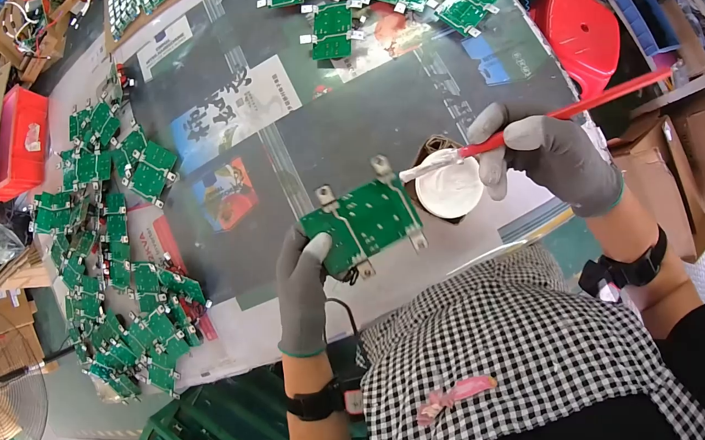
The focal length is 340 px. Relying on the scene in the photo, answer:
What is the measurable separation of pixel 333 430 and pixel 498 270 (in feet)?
0.965

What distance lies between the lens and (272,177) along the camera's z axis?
1.952 feet

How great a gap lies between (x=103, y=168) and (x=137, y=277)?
0.878ft

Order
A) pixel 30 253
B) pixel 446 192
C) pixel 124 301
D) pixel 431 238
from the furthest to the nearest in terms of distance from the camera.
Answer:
1. pixel 30 253
2. pixel 124 301
3. pixel 431 238
4. pixel 446 192

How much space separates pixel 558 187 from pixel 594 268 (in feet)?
0.363

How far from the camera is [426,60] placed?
0.537 metres

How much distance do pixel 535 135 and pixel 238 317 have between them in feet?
1.933

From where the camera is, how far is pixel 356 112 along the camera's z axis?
566 mm

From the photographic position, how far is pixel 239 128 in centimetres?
59.7

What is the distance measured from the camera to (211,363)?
63.8cm

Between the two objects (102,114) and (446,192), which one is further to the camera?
(102,114)

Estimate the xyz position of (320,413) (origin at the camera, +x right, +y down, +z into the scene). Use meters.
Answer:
(-0.034, 0.221, 0.338)

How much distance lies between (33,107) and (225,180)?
0.818 metres

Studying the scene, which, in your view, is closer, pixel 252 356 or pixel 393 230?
pixel 393 230

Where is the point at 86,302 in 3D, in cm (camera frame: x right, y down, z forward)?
(-69.0, 23.3, 66.7)

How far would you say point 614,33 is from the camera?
71.9 centimetres

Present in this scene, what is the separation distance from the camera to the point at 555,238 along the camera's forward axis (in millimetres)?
1215

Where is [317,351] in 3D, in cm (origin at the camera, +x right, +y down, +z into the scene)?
(-3.7, 14.5, 35.2)

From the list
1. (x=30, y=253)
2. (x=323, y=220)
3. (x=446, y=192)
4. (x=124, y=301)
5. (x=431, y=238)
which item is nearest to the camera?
(x=323, y=220)

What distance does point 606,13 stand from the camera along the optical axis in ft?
2.339

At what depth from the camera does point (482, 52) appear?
20.47 inches

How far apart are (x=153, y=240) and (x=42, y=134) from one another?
59.3cm
